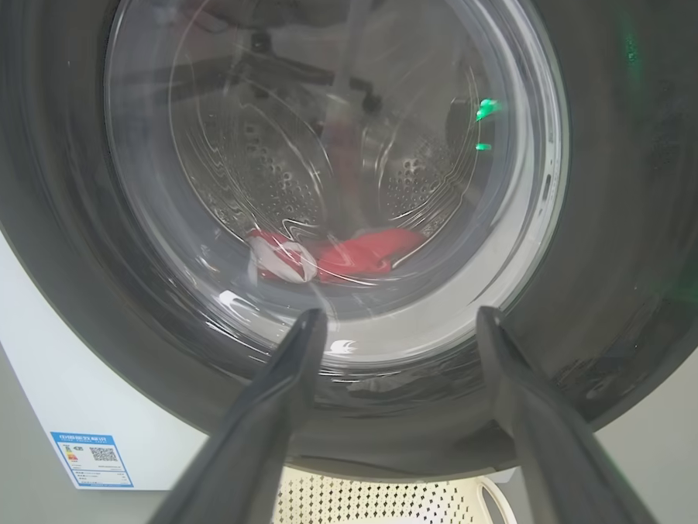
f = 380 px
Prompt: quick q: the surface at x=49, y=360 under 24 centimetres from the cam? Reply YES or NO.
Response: NO

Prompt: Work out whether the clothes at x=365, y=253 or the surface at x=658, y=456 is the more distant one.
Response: surface at x=658, y=456

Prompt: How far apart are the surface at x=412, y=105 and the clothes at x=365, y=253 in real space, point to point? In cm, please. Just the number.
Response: 15.9

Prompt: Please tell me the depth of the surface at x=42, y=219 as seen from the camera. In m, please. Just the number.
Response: 0.303

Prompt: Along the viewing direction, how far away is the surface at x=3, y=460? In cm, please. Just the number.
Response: 56.4

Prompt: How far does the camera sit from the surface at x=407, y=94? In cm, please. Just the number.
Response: 33.6

